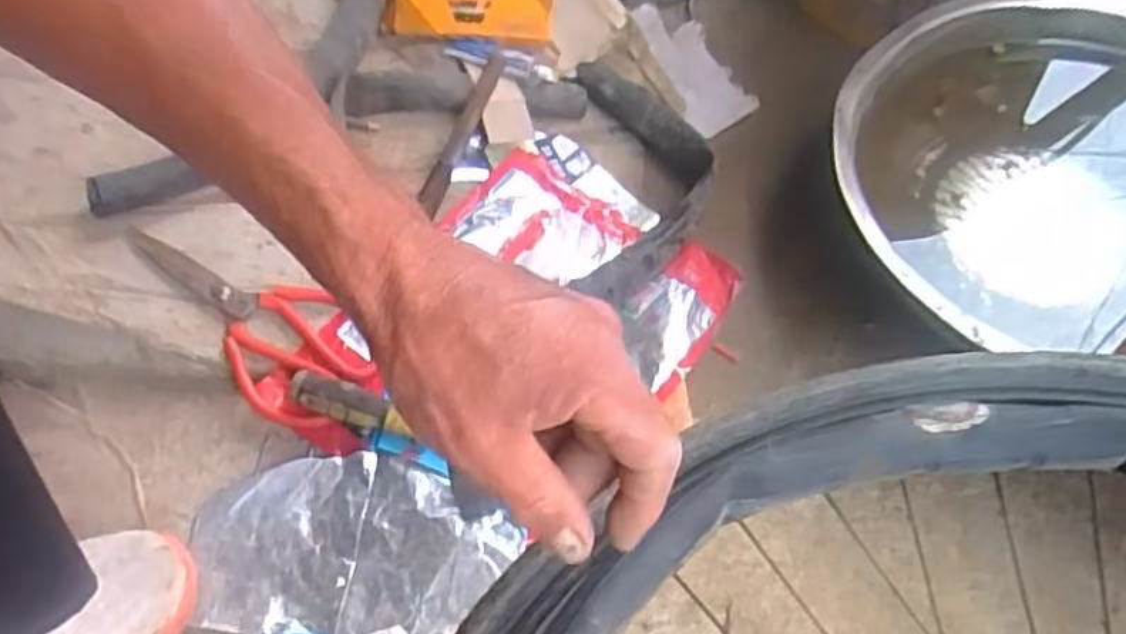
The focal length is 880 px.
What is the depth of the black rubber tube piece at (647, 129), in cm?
77.1
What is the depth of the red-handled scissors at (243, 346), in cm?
63.1
